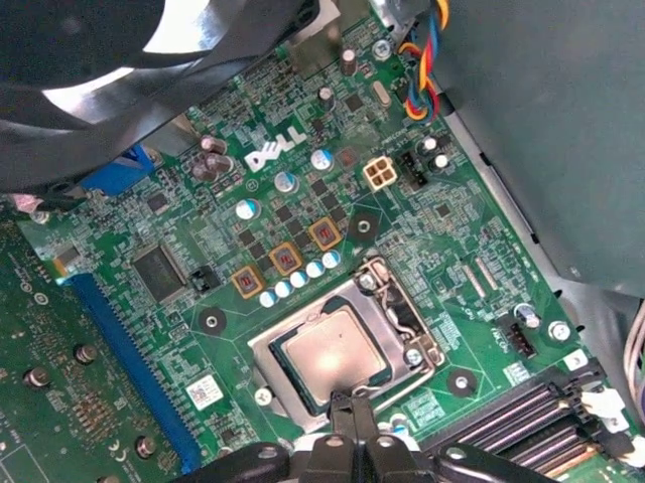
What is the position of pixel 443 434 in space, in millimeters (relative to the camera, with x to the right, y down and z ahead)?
(50, 77, 162)

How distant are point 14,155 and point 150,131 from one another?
3.3 centimetres

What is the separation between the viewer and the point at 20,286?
5.48 inches

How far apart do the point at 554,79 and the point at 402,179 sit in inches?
2.69

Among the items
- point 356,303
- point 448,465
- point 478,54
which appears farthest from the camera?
point 356,303

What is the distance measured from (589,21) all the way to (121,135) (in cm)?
11.7

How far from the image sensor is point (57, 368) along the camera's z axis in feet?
0.439

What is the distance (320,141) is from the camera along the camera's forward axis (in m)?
0.163

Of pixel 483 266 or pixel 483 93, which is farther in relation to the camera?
pixel 483 266

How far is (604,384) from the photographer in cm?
15.1

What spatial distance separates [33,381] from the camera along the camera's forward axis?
0.121 metres

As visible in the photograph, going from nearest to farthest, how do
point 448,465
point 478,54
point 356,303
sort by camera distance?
1. point 448,465
2. point 478,54
3. point 356,303

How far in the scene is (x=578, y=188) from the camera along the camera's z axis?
0.119 m

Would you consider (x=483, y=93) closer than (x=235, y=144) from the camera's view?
Yes

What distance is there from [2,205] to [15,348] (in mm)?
63

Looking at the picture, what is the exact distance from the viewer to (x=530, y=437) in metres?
0.159

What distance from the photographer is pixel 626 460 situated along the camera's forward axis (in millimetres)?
143

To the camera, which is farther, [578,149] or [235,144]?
[235,144]

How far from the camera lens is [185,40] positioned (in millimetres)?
102

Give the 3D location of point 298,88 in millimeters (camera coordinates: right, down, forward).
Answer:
(-10, -65, 163)

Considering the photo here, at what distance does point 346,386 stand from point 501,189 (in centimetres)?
10.3

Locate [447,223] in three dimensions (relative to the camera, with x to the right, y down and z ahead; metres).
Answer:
(0.051, -0.009, 0.161)

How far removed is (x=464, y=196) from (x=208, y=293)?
0.113m
